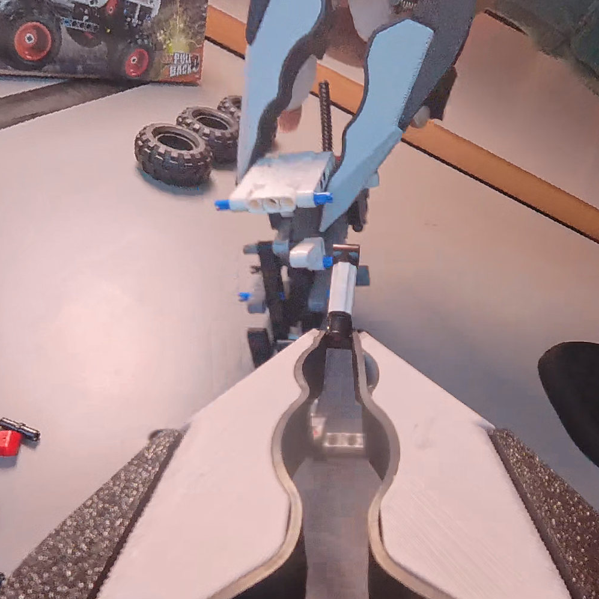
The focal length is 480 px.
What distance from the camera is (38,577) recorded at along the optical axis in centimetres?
6.6

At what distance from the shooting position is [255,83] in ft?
0.863

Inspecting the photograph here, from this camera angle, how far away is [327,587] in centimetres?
19.1

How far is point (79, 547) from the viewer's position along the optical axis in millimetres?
71

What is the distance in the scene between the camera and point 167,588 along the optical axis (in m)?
0.063

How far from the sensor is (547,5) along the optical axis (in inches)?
12.05

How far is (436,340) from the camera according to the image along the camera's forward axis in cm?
34.8

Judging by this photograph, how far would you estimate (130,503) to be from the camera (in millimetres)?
78

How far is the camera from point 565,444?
0.986ft

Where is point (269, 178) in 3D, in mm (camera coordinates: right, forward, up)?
(-12, 253, 54)
